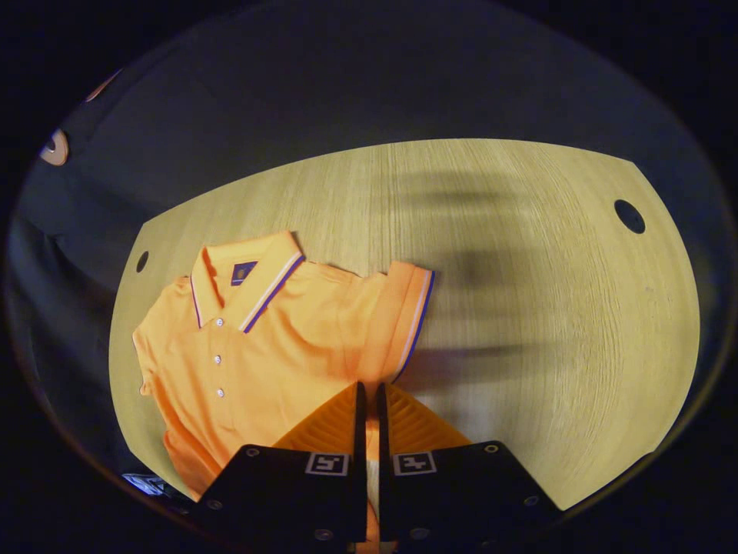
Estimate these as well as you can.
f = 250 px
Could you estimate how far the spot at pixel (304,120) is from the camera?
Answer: The range from the camera to the spot at pixel (304,120) is 23.2 centimetres.
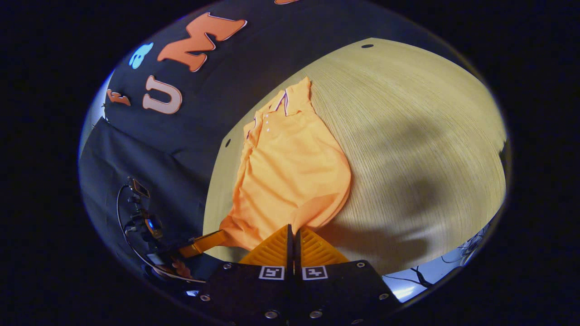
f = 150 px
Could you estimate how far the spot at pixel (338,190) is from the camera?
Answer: The range from the camera to the spot at pixel (338,190) is 17.3 centimetres.
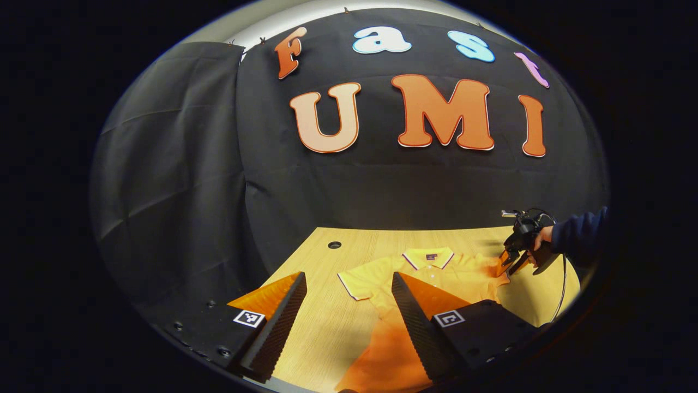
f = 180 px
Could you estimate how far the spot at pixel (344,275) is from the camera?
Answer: The range from the camera to the spot at pixel (344,275) is 51.1 centimetres.
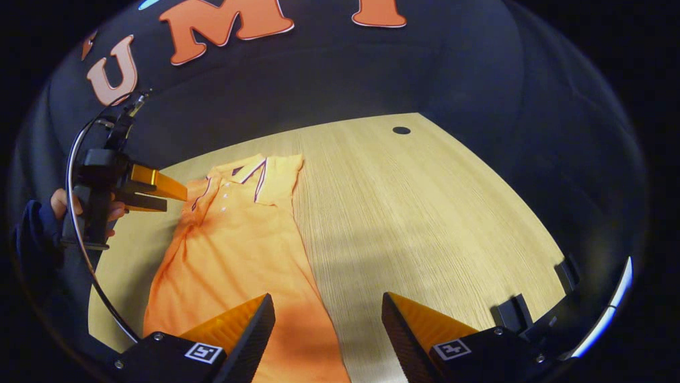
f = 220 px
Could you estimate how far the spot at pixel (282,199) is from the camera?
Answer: The range from the camera to the spot at pixel (282,199) is 39.5 centimetres.
